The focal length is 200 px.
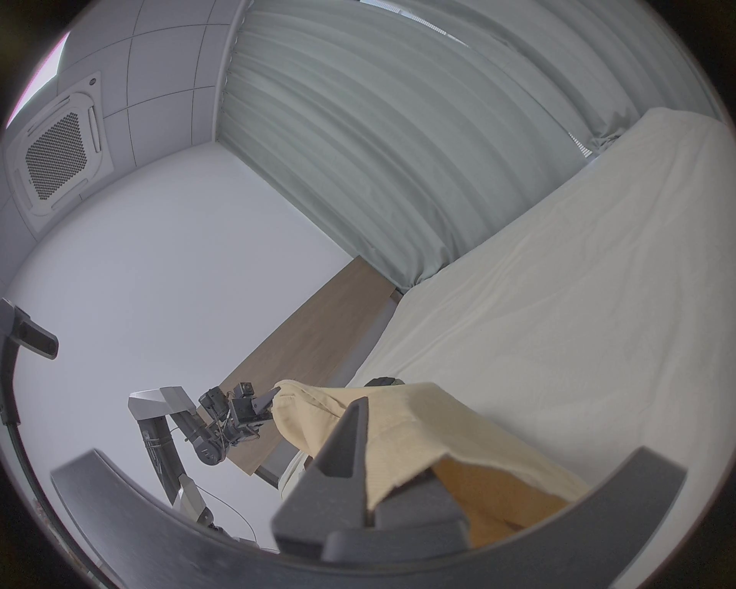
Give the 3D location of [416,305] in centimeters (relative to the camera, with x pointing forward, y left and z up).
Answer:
(112.0, -28.3, -5.5)

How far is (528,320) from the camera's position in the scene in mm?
379

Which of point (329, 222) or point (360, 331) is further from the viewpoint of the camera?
point (329, 222)

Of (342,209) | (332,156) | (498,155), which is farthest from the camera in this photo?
(342,209)

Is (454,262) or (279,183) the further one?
(279,183)

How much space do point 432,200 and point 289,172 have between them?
3.620 ft

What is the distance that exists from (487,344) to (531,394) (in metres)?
0.19

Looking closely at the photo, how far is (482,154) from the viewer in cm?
75.0

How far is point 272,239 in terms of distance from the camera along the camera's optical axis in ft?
4.38

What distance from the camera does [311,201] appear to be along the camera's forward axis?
4.668 ft

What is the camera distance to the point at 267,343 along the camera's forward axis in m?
0.97

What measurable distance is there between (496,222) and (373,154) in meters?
0.80

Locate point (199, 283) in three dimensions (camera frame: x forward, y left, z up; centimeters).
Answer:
(96.5, 99.6, 6.8)

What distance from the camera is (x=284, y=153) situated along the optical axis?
4.115 feet

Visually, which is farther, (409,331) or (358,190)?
(358,190)

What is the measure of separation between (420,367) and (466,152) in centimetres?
99.7

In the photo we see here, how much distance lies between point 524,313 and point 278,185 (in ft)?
6.00

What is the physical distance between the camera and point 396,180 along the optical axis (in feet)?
3.48

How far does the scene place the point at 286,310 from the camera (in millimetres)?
1157

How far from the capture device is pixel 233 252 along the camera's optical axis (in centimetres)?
115.3

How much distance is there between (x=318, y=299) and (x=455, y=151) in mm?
1127

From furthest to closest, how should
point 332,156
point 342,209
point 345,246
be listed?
1. point 345,246
2. point 342,209
3. point 332,156

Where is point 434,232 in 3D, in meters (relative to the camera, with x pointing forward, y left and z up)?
(1.129, -0.404, 0.376)
